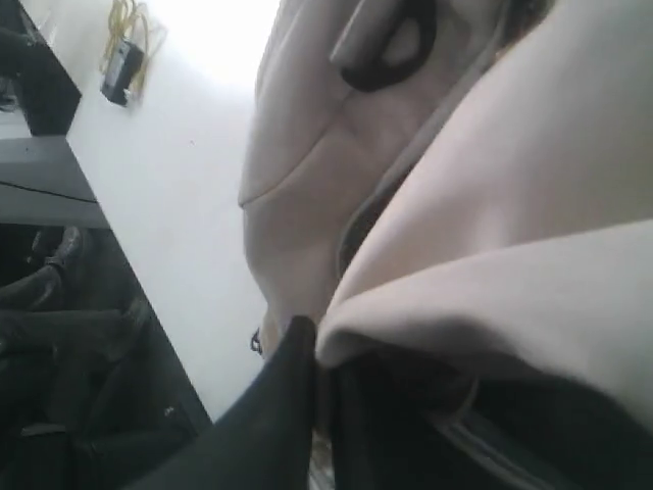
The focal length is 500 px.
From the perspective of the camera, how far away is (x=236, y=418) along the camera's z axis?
0.08 metres

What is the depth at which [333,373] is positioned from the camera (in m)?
0.10

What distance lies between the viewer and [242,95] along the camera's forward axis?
0.53 meters

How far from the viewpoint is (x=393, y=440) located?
7.1 cm

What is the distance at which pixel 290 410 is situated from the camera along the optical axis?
0.257 ft

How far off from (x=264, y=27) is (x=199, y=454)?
1.691 ft

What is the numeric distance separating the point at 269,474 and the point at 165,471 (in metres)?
0.01

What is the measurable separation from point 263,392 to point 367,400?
0.056 ft

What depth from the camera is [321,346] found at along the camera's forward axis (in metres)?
0.10

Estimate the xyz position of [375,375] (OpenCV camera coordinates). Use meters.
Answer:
(0.009, 0.027, 0.091)

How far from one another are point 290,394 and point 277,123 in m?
0.16

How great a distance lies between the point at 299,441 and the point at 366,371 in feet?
0.08

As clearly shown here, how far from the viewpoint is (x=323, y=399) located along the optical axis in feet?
0.35

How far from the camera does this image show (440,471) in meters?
0.06

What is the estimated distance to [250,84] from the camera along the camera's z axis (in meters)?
0.52

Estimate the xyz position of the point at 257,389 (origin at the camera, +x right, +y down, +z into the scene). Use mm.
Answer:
(-11, 28, 85)

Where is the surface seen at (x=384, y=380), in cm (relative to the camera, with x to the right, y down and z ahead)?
(1.0, 2.8, 9.0)
